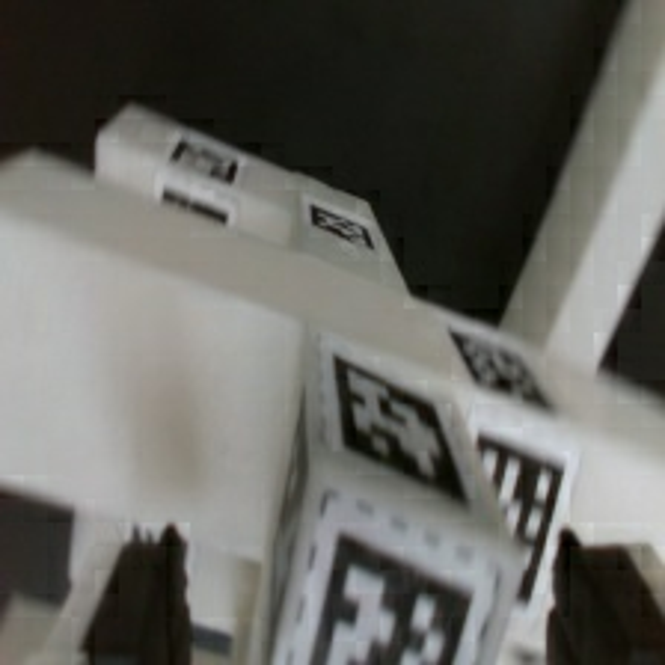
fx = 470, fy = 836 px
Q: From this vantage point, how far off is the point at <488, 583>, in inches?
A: 2.5
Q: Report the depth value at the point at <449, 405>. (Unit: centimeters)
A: 8.9
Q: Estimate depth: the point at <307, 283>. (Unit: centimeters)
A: 10.1
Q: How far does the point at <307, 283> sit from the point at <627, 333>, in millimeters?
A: 168
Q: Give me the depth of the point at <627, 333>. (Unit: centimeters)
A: 20.4
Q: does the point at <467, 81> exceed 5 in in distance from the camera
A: yes
